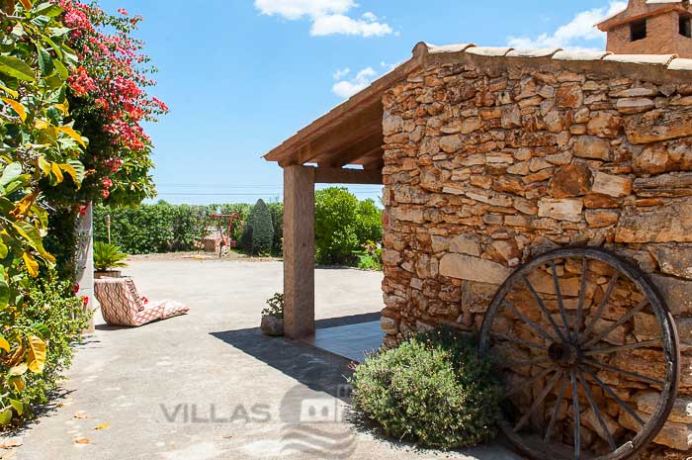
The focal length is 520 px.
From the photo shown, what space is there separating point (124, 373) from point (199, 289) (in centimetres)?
717

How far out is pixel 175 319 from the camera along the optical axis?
9727 mm

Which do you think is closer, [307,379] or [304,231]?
[307,379]

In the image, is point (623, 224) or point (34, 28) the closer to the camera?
point (34, 28)

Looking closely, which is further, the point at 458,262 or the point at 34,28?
the point at 458,262

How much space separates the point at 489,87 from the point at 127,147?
503cm

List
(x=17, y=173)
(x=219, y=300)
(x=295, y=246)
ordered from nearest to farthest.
(x=17, y=173), (x=295, y=246), (x=219, y=300)

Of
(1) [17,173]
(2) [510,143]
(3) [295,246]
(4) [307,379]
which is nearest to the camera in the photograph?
(1) [17,173]

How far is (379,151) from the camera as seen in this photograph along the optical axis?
8.23 metres

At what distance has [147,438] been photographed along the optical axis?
176 inches

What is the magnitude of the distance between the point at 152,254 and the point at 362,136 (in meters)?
18.0

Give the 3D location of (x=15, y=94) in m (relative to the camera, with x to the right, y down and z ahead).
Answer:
(-1.86, -0.76, 2.91)

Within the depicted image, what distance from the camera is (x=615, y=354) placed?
4.05m

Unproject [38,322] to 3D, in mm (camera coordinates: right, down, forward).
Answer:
(-2964, 885, 4980)

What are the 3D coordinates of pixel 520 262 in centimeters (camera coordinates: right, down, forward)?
(158, 29, 468)

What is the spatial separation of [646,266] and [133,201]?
751 cm

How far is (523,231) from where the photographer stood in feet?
15.3

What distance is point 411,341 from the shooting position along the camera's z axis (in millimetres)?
4898

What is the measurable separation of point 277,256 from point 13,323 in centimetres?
1911

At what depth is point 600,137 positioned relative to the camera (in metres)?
4.16

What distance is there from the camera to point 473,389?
4.31 m

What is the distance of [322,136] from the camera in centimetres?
724

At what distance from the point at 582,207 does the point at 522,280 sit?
83cm
